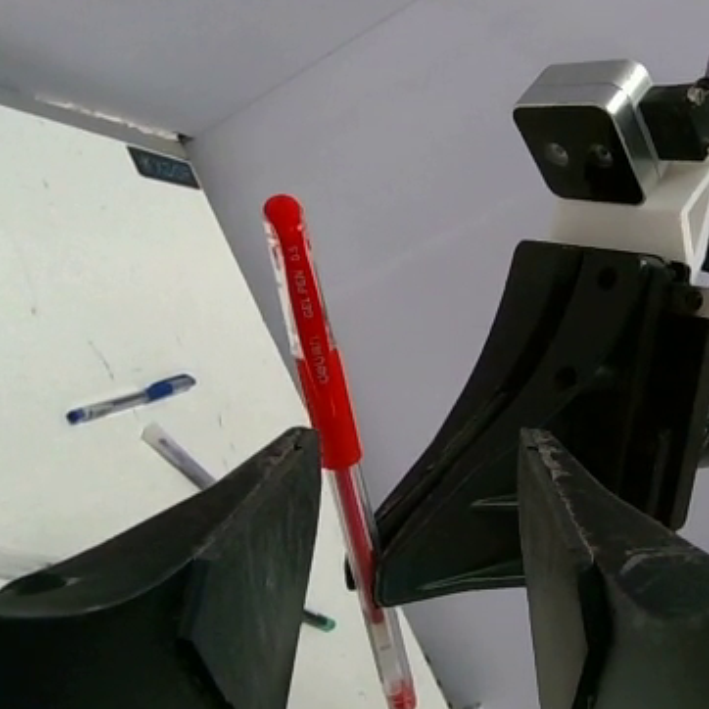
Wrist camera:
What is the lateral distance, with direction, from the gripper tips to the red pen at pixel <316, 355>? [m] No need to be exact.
Left: 0.02 meters
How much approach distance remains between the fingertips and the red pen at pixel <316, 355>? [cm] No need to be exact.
3 centimeters
